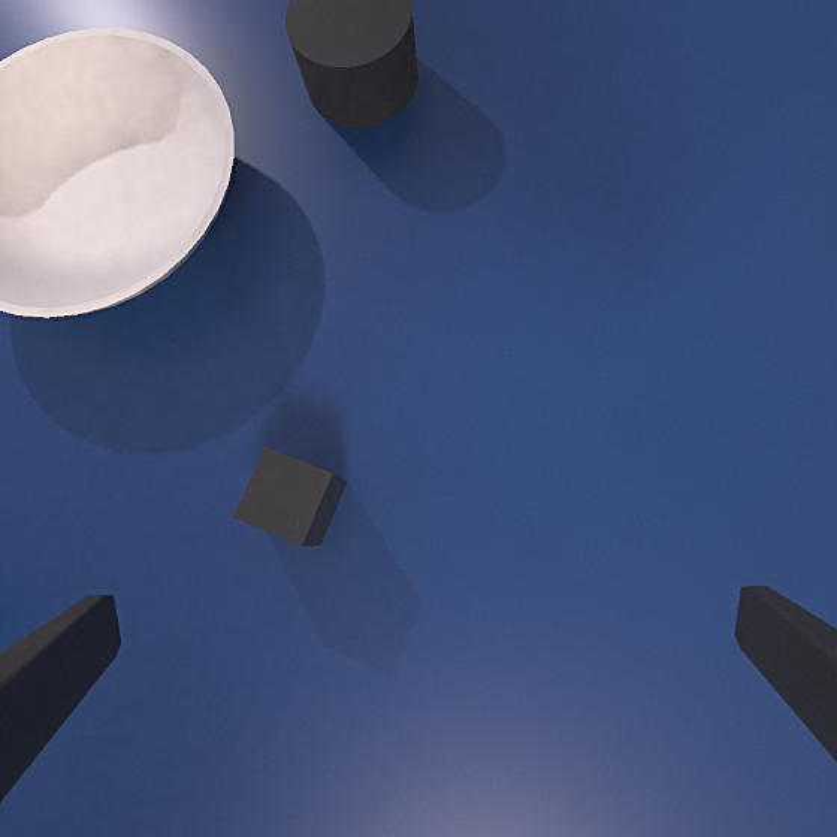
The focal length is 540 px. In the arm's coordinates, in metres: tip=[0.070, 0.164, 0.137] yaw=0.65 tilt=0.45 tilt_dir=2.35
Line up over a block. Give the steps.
Block: at (290, 498)
Going straight down, the gripper lands at: (443, 576)
Gap right in the image ≈ -0.042 m
Gap up in the image ≈ 0.023 m
Image right, in the arm's axes = (cos(yaw), sin(yaw)) = (cos(0.65), sin(0.65)) = (0.796, 0.605)
Image up, in the arm's axes = (-sin(yaw), cos(yaw)) = (-0.605, 0.796)
Move = gap right × image right + gap up × image up = -0.042 × (0.796, 0.605) + 0.023 × (-0.605, 0.796) = (-0.047, -0.007) m
New position = tip + move = (0.070, 0.164) + (-0.047, -0.007) = (0.023, 0.157) m
Length of the move = √((-0.047)² + (-0.007)²) = 0.048 m
Lined up to begin with (within 0.02 m)? 0.048 ≥ 0.02, so no
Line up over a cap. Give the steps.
Cap: at (354, 57)
Going straight down, the gripper lands at: (443, 576)
Gap right in the image ≈ -0.024 m
Gap up in the image ≈ 0.168 m
Image right, in the arm's axes = (cos(yaw), sin(yaw)) = (cos(0.65), sin(0.65)) = (0.796, 0.605)
Image up, in the arm's axes = (-sin(yaw), cos(yaw)) = (-0.605, 0.796)
Move = gap right × image right + gap up × image up = -0.024 × (0.796, 0.605) + 0.168 × (-0.605, 0.796) = (-0.121, 0.119) m
New position = tip + move = (0.070, 0.164) + (-0.121, 0.119) = (-0.051, 0.283) m
Length of the move = √((-0.121)² + 0.119²) = 0.170 m
Lined up to begin with (within 0.02 m)? 0.170 ≥ 0.02, so no
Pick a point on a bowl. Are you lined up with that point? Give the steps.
Bowl: at (105, 168)
Going straight down, the gripper lands at: (443, 576)
Gap right in the image ≈ -0.125 m
Gap up in the image ≈ 0.150 m
Image right, in the arm's axes = (cos(yaw), sin(yaw)) = (cos(0.65), sin(0.65)) = (0.796, 0.605)
Image up, in the arm's axes = (-sin(yaw), cos(yaw)) = (-0.605, 0.796)
Move = gap right × image right + gap up × image up = -0.125 × (0.796, 0.605) + 0.150 × (-0.605, 0.796) = (-0.190, 0.044) m
New position = tip + move = (0.070, 0.164) + (-0.190, 0.044) = (-0.120, 0.208) m
Length of the move = √((-0.190)² + 0.044²) = 0.195 m
Lined up (within 0.02 m)? 0.195 ≥ 0.02, so no
